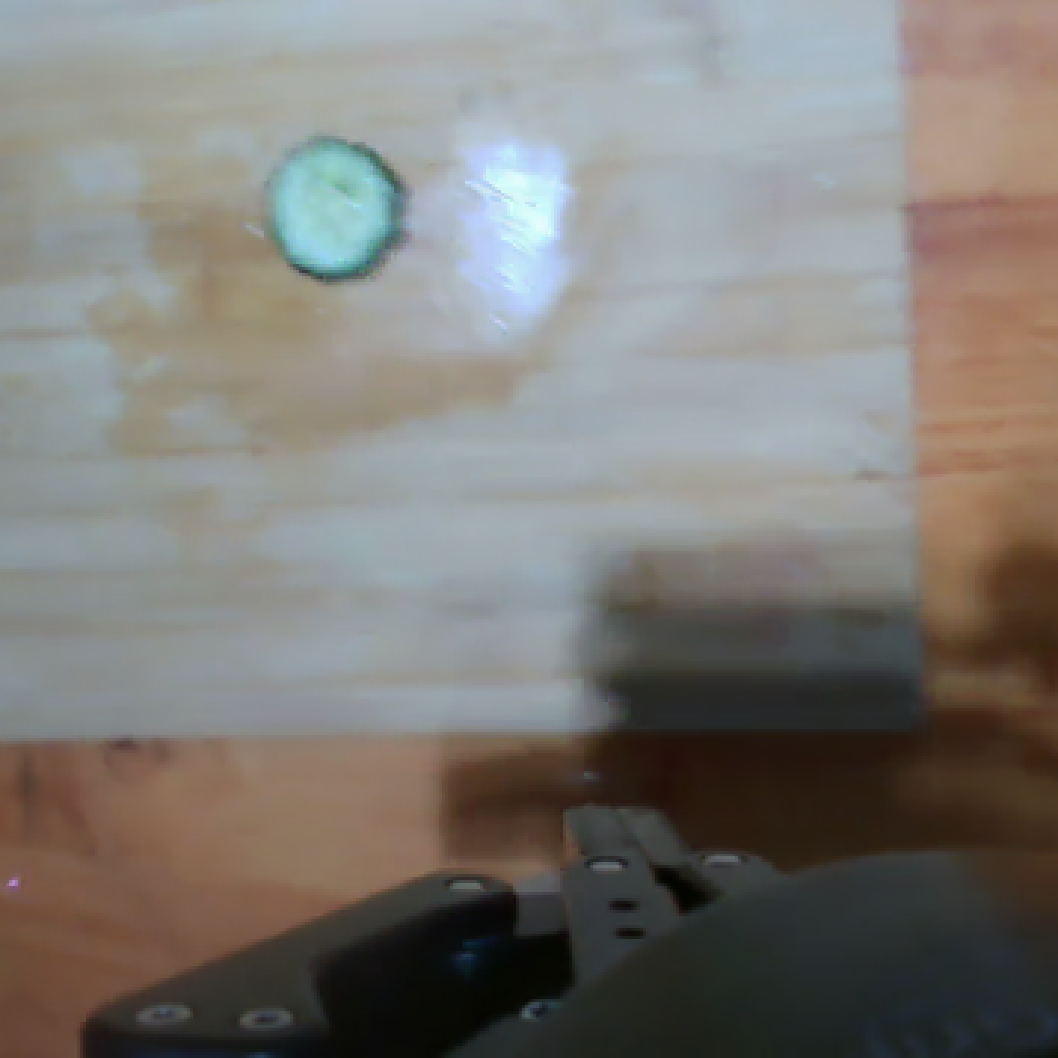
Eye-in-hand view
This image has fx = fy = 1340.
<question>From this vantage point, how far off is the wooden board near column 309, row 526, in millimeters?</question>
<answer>422 millimeters</answer>
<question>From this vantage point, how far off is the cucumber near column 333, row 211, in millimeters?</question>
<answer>393 millimeters</answer>
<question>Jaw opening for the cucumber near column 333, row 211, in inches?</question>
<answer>1.6 inches</answer>
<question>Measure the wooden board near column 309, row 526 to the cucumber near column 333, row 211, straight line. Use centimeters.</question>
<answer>9.7 centimeters</answer>
